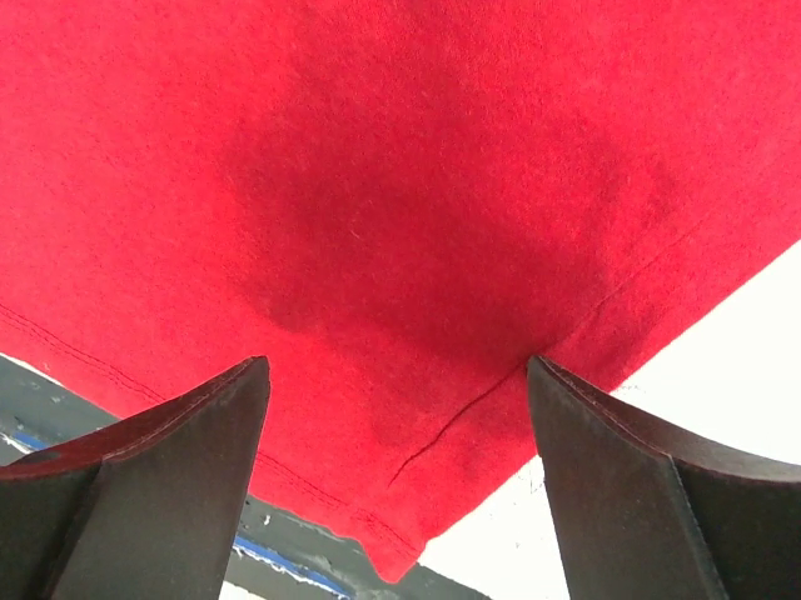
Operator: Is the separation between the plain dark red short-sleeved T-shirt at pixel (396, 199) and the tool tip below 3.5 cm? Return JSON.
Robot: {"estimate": false}
